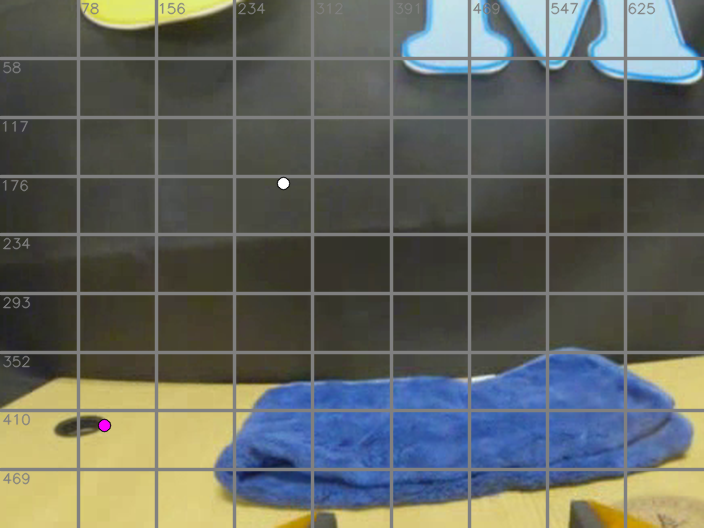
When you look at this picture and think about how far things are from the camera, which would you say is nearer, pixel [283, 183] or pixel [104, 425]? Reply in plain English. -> The closer one is pixel [104, 425].
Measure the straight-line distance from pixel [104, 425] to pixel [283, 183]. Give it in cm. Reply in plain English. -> Roughly 35.6 centimeters.
